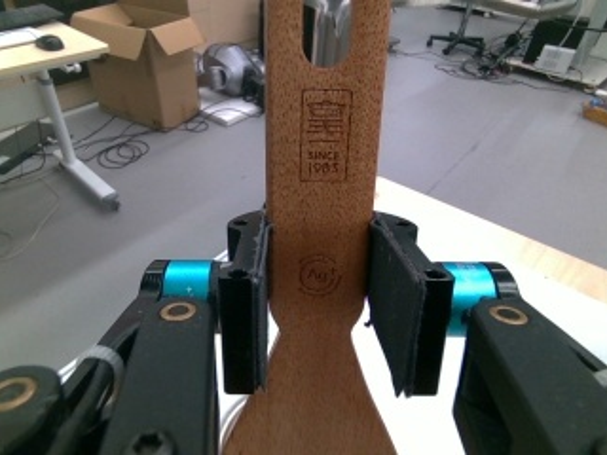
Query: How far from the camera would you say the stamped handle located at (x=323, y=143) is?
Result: 3 inches
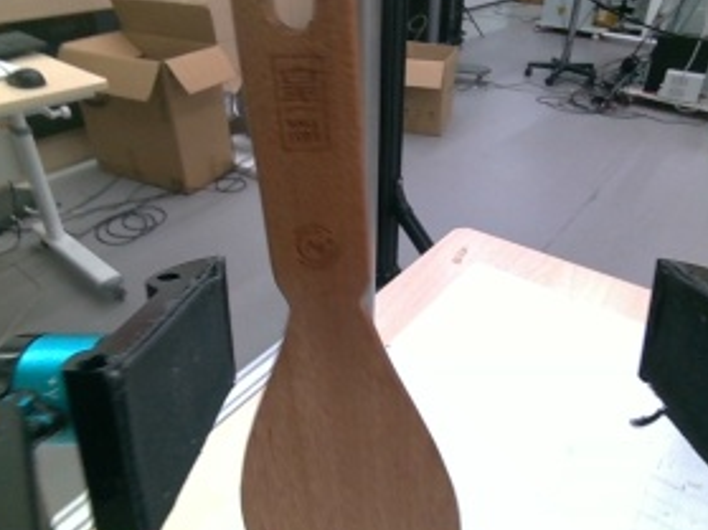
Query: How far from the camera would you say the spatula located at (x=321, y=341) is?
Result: 5 inches
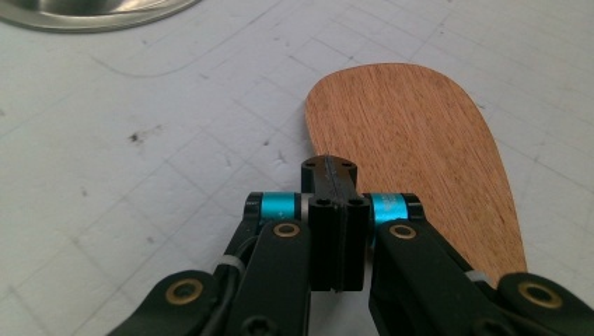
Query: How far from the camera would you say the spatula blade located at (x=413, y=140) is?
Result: 5 inches
